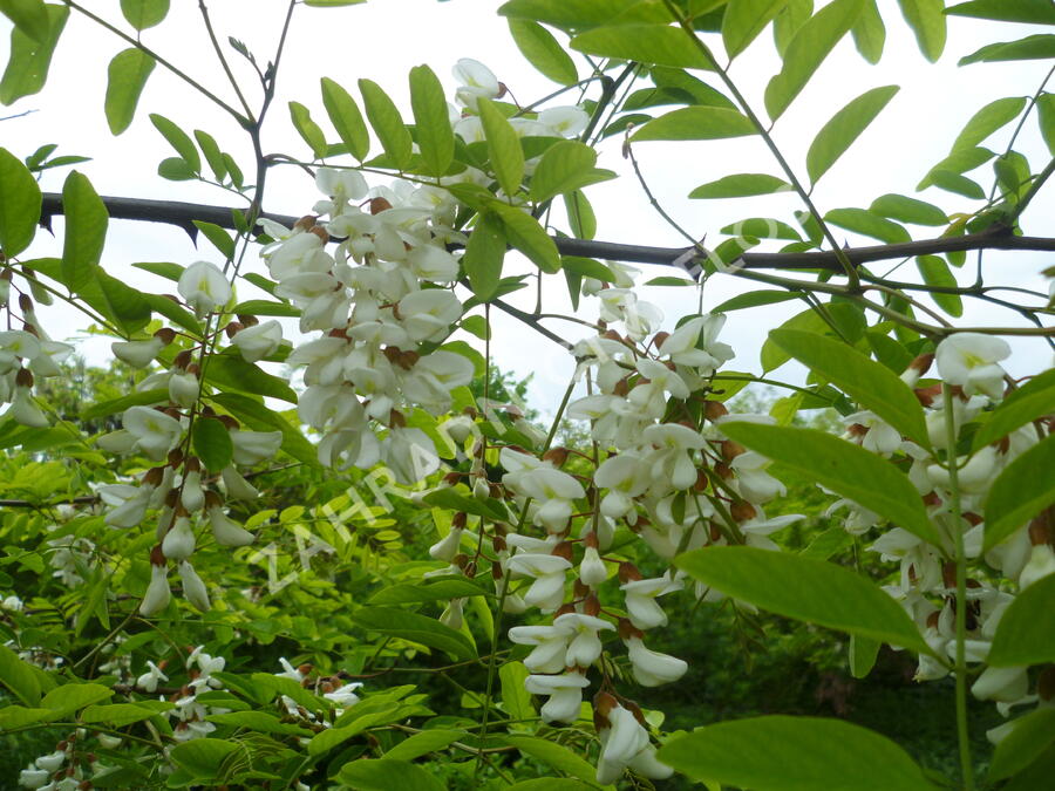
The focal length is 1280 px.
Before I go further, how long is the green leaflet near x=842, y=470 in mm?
46 millimetres
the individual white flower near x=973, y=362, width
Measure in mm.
15 millimetres
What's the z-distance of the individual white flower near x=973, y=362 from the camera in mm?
267 millimetres
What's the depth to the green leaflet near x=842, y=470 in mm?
236 millimetres
